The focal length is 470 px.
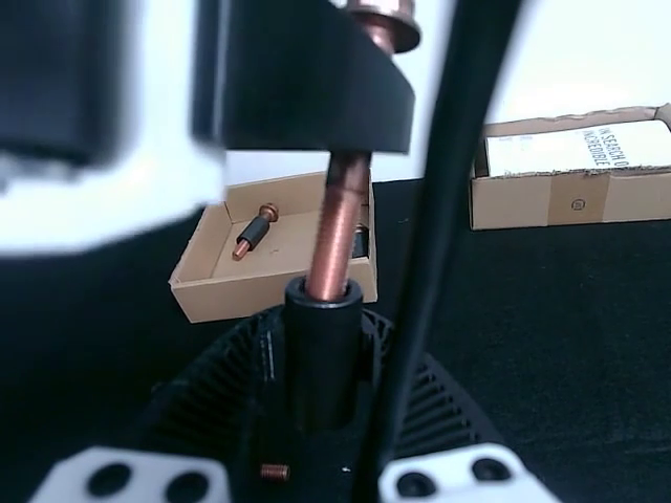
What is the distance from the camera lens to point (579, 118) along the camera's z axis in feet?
1.32

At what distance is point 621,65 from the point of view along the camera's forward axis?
1.243ft

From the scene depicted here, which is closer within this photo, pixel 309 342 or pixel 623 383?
pixel 309 342

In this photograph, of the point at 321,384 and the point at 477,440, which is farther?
the point at 321,384

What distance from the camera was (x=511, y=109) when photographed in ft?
1.36

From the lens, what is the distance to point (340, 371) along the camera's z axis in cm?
11.2

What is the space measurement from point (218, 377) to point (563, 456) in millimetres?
209

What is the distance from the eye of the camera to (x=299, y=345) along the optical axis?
0.11 meters

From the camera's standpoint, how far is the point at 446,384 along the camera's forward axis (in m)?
0.09

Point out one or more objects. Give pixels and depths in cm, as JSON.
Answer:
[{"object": "smooth black sleeve", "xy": [322, 383], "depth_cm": 11.2}]

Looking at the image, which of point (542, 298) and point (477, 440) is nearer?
point (477, 440)

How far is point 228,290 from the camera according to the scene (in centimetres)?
32.4

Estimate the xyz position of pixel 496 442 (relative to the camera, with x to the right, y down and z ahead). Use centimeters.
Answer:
(2.8, 3.4, 8.1)

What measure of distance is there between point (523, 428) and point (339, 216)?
206 millimetres

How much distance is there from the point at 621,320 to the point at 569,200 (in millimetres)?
102

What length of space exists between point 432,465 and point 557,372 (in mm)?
233

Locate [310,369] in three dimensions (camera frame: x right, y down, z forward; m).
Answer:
(-0.004, 0.029, 0.111)

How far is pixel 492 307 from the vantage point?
1.074 feet
